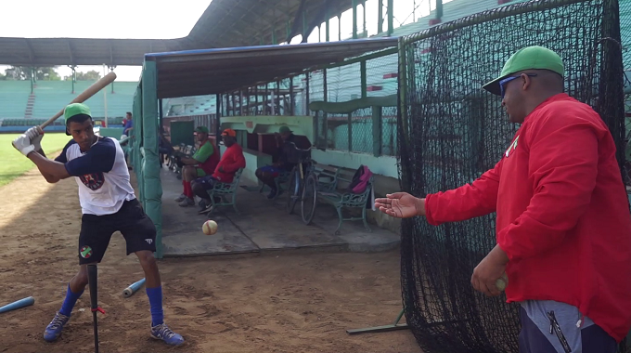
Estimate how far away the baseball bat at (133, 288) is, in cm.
578.5
